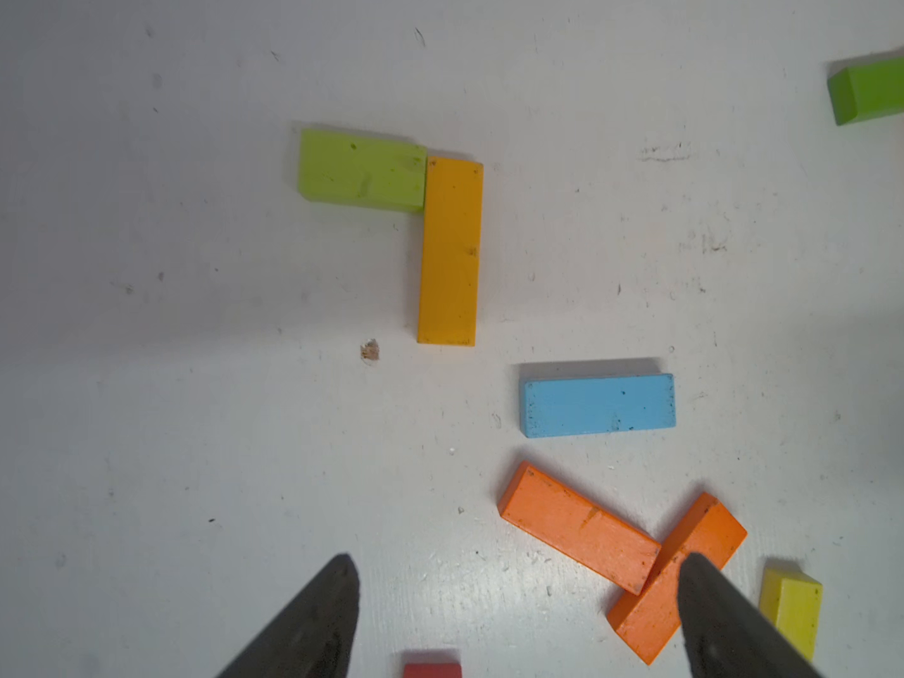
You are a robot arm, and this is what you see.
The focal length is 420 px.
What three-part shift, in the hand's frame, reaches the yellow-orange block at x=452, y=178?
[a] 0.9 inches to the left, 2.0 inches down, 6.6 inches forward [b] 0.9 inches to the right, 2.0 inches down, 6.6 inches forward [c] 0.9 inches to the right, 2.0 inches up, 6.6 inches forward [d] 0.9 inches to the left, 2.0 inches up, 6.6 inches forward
[d]
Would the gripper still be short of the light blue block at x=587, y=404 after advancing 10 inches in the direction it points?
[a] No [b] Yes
[a]
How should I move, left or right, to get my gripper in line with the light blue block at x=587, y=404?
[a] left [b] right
[b]
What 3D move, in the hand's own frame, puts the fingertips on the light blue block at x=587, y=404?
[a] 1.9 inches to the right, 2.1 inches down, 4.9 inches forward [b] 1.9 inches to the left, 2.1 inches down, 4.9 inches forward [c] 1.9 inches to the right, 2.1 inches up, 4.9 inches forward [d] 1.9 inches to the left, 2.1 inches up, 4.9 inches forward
[a]
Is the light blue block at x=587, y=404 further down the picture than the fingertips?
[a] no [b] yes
[a]
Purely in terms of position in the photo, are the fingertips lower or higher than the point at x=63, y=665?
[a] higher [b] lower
[a]
